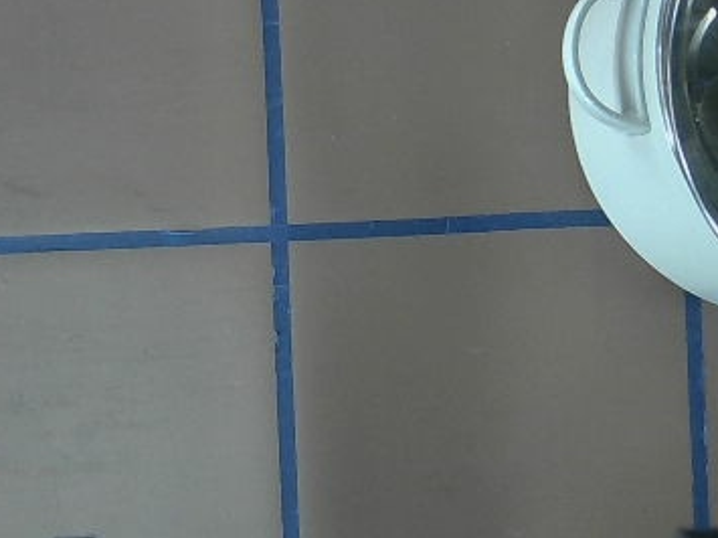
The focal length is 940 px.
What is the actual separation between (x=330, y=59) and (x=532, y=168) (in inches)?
5.25

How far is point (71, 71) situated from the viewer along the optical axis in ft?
1.712

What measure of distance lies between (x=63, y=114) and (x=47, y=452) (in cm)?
19.3

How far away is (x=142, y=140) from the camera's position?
52.7 cm

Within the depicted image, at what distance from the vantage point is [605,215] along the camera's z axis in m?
0.552

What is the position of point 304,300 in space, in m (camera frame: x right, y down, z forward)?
(-0.032, 0.018, 0.539)

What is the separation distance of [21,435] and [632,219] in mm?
357

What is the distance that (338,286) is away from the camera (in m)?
0.541

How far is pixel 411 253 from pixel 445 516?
153mm

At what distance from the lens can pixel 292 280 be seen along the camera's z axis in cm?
53.8

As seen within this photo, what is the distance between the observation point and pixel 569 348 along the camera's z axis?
554 millimetres

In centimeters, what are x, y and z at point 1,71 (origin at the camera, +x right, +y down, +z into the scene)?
(-20.4, -11.2, 51.8)

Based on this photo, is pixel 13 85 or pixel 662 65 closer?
pixel 662 65

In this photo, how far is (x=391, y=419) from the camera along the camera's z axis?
1.794ft

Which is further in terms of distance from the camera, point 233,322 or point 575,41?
point 233,322

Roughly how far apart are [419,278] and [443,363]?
0.051m

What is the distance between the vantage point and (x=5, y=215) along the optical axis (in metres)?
0.522

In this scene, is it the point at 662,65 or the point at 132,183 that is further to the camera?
the point at 132,183

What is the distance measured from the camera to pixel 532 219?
0.549 metres

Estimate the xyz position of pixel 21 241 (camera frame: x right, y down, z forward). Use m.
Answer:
(-0.192, -0.015, 0.524)

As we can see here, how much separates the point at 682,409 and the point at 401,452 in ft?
0.544
